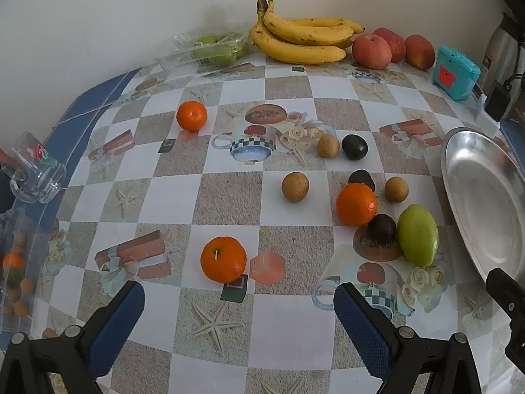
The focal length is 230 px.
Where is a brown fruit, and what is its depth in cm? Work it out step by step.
Position in the image: (296, 184)
Opposite edges: (295, 172), (295, 202)
Apparent size = 202 − 172 = 30 px
Real size ≈ 2.7 cm
Distance = focal length × real size / apparent size = 230 × 2.7 / 30 = 20.7 cm
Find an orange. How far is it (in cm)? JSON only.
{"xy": [355, 199], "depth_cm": 16.8}
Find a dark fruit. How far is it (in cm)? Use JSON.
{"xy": [354, 144], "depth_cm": 20.6}
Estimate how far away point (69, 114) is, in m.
0.462
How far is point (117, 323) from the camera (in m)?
0.075
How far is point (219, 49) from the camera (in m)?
0.324
